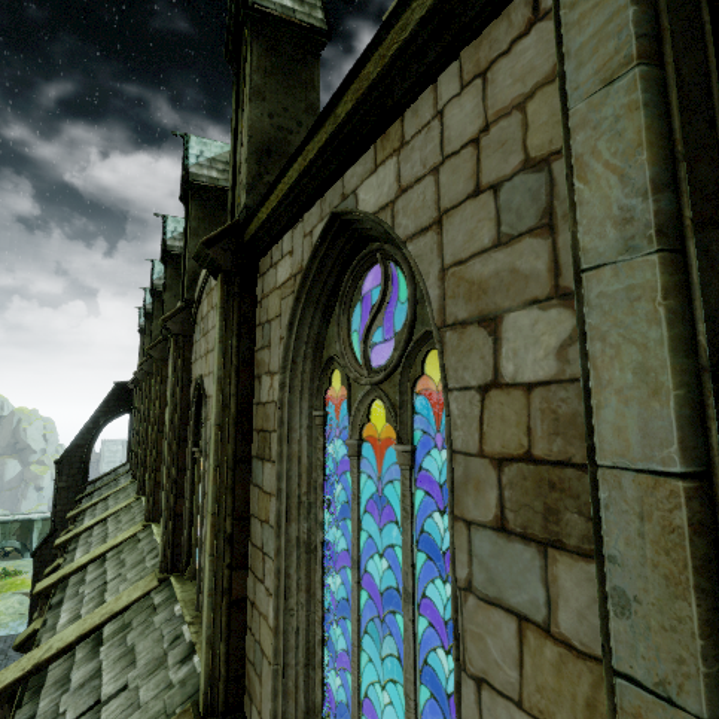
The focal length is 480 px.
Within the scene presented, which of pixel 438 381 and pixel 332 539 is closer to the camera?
pixel 332 539

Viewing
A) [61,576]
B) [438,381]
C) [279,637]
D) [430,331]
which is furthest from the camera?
[438,381]

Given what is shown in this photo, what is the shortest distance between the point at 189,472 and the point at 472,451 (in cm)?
1017

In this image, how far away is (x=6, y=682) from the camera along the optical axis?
9624 mm

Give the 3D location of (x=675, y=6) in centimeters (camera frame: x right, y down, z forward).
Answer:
(92, -103, 136)

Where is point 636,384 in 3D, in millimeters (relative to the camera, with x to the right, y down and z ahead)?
(746, 65, 1309)

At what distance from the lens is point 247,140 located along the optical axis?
6580mm

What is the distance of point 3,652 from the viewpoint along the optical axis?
1415 inches

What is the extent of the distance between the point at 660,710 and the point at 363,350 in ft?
11.9

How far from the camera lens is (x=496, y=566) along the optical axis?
2.44 m

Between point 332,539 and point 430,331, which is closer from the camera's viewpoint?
point 430,331

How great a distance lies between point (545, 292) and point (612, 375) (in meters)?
0.93

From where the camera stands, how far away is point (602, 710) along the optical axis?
6.30 ft

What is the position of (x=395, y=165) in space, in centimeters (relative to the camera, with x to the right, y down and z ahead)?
(26, -145, 349)

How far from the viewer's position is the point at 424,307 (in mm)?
3758

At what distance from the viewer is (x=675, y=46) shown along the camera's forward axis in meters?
1.34

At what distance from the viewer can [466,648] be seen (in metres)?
2.59

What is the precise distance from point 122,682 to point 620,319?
9718 mm

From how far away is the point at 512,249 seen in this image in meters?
2.41

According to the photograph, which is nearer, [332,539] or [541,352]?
[541,352]

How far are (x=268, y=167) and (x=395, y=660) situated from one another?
7.03 metres

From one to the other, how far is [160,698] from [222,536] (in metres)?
2.93

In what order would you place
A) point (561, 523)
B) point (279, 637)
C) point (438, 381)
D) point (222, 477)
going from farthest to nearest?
point (438, 381) > point (222, 477) > point (279, 637) > point (561, 523)
